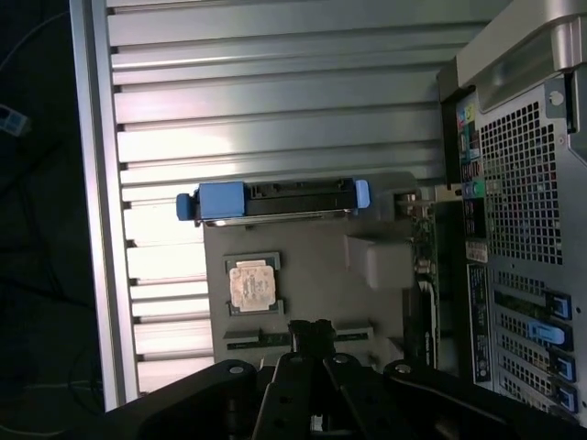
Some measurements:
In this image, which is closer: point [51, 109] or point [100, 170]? point [100, 170]
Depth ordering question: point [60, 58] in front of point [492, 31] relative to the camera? No
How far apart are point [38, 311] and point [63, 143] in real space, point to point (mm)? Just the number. 560
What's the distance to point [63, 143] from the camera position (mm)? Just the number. 1160
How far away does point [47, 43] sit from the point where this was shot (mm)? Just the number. 1174
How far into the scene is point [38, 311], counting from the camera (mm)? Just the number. 1181
